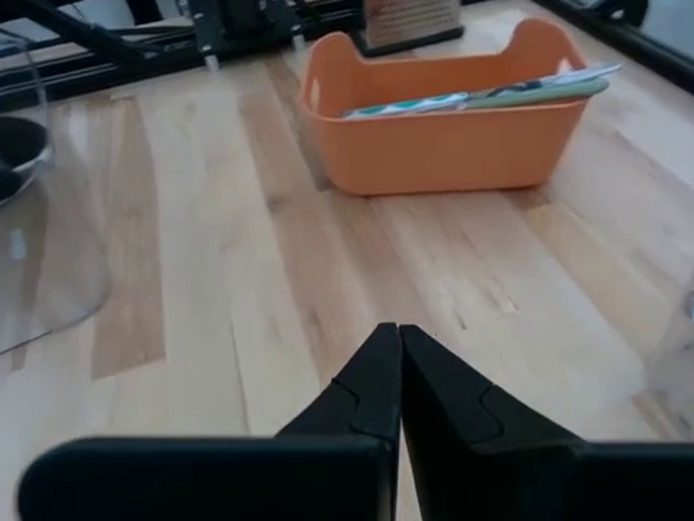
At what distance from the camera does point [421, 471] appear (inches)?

3.3 in

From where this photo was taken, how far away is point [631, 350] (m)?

0.267 m

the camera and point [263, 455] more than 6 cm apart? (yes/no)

no

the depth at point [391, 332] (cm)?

10.0 cm

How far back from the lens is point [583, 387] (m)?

0.255 m

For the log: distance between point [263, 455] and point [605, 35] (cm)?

61.5 cm

